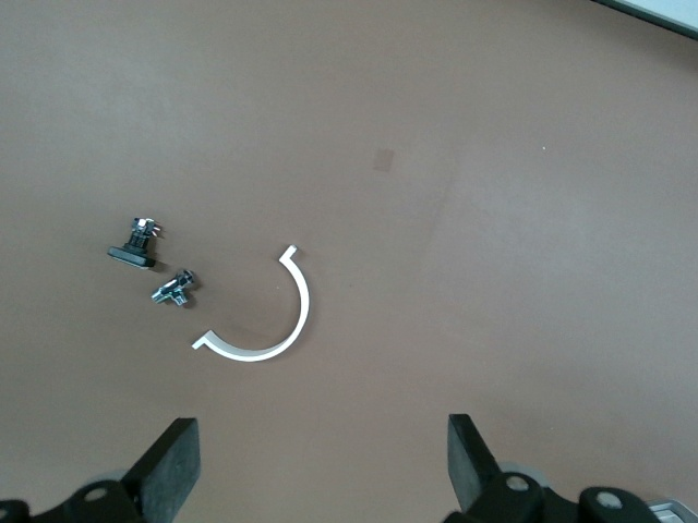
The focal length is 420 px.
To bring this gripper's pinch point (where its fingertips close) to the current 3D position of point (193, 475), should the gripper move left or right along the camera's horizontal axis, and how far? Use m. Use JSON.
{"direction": "left", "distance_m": 0.044}

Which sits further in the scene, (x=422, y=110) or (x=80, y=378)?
(x=80, y=378)

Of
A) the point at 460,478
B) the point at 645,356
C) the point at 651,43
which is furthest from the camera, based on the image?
the point at 645,356

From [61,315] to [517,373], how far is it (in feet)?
2.13

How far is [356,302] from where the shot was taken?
586 millimetres

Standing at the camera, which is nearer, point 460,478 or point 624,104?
point 460,478

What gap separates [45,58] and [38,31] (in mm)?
33

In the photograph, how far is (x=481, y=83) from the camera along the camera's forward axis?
0.55m

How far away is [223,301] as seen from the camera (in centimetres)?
58.7

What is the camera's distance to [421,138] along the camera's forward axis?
55.9 cm

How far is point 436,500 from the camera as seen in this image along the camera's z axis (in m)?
0.62

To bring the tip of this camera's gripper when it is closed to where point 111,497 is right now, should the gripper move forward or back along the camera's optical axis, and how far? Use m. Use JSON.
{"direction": "back", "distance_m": 0.063}

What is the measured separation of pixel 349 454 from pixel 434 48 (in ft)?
1.88

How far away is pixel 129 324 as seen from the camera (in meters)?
0.59

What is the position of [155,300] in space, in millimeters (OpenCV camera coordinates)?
(-270, 47, 577)

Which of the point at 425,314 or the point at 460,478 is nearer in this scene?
the point at 460,478

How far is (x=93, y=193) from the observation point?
1.870 feet

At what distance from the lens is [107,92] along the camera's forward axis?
554 millimetres

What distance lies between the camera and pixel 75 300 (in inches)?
23.13

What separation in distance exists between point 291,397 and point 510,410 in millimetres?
314

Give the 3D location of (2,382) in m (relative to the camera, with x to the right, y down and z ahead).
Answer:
(-0.502, 0.168, 0.602)

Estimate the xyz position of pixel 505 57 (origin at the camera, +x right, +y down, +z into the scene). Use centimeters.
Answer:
(19.9, -27.2, 54.6)

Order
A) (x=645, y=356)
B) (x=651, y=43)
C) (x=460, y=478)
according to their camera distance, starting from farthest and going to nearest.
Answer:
(x=645, y=356) > (x=651, y=43) > (x=460, y=478)

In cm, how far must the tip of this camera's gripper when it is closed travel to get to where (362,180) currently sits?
44.0

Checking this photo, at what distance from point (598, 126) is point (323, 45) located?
378mm

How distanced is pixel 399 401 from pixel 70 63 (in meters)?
0.64

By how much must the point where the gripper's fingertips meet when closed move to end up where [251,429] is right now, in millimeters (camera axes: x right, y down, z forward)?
(-136, 175, 444)
